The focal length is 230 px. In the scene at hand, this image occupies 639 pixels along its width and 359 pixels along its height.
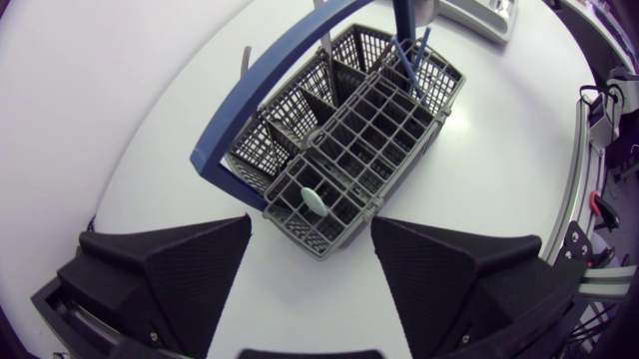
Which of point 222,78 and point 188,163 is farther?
point 222,78

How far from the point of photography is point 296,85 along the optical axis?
0.23 m

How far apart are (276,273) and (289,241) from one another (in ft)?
0.17

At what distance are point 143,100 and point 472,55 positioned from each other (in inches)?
31.45

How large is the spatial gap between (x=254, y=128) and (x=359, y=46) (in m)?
0.17

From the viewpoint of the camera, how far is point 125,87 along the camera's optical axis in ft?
1.43

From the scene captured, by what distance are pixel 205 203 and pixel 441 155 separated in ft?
1.24

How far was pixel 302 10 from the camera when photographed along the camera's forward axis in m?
0.46

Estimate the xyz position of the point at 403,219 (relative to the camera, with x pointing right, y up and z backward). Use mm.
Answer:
(117, -72, -260)

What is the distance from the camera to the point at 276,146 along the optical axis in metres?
0.27

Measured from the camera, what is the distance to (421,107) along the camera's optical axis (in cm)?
17.3

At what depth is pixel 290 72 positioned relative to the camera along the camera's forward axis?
394mm

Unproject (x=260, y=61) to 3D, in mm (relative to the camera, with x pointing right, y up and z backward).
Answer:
(-26, 53, -108)

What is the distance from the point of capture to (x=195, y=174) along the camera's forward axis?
0.39 metres

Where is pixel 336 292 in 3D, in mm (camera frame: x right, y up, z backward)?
(34, -166, -253)

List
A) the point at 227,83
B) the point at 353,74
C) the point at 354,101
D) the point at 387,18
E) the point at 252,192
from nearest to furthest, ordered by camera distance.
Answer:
the point at 252,192, the point at 354,101, the point at 353,74, the point at 387,18, the point at 227,83

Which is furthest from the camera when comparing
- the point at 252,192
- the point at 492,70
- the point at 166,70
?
the point at 166,70

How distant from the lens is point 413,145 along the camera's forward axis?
179 mm

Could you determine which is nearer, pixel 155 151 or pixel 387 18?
pixel 387 18

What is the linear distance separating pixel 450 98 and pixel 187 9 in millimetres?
645

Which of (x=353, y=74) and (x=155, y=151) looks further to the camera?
(x=155, y=151)

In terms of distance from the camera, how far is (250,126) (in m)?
0.23

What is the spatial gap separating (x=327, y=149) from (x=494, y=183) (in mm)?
243
